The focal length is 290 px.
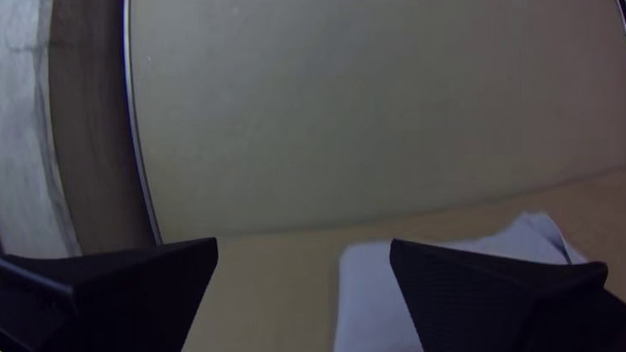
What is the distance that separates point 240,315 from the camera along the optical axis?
0.35 m

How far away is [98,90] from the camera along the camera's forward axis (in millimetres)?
487

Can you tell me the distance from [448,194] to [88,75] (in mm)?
801

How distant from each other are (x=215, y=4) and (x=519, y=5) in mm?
693

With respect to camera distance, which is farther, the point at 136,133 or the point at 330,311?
the point at 136,133

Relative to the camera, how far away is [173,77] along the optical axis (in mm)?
550

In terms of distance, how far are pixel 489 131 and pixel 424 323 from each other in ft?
1.92

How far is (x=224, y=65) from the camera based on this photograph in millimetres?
541

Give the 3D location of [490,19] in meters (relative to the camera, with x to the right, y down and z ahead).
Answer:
(0.393, -0.341, 0.488)

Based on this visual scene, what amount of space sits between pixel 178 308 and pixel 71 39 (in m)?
0.65

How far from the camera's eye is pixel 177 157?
0.59 m

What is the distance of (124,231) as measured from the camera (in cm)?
54.6

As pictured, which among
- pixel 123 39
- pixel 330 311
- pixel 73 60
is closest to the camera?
pixel 330 311

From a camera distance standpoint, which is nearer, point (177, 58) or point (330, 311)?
point (330, 311)

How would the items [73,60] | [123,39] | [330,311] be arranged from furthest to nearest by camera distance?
[123,39], [73,60], [330,311]

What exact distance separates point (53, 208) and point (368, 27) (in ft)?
2.28

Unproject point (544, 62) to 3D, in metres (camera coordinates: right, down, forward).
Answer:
(0.552, -0.264, 0.491)

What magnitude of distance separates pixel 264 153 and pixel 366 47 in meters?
0.29

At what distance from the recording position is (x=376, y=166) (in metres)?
0.57

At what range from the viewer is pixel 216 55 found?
21.15 inches

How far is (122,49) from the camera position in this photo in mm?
525

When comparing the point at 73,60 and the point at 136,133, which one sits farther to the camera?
the point at 136,133

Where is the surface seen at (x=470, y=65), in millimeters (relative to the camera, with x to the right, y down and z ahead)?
(327, -226, 514)
